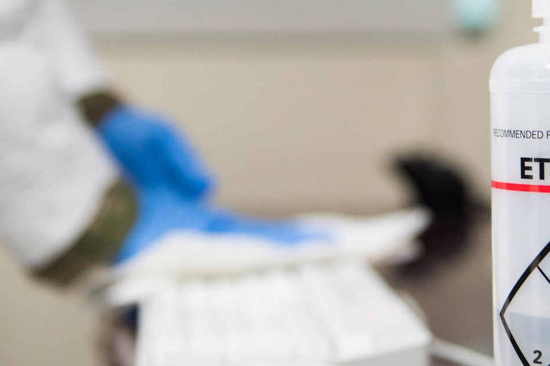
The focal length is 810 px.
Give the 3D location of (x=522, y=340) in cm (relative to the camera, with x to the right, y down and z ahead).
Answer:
(8, 5, 28)

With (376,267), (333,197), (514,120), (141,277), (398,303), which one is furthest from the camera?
(333,197)

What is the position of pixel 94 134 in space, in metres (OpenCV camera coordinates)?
(-0.20, -0.05, 0.88)

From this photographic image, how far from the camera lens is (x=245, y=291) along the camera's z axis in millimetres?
626

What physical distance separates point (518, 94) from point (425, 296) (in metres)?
0.41

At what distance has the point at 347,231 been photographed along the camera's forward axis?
90cm

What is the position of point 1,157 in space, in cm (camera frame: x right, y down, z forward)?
(-21, -2, 63)

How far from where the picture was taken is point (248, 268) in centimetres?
69

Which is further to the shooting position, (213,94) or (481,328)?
(213,94)

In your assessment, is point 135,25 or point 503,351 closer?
point 503,351

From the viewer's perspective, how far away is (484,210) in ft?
4.20

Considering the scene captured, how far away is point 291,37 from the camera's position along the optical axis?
1.72 metres

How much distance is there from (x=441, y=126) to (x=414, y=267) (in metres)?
0.98

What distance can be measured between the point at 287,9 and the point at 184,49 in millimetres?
237

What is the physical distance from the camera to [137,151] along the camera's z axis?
0.94 meters

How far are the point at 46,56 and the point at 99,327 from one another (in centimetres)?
27

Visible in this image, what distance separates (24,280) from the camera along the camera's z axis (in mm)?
1319

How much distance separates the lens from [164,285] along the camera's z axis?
653 millimetres

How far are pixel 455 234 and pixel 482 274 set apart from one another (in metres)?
0.31

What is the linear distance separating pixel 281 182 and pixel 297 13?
364mm

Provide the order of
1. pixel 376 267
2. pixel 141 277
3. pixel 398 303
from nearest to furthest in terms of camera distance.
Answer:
pixel 398 303
pixel 141 277
pixel 376 267

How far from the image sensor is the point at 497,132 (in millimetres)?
282
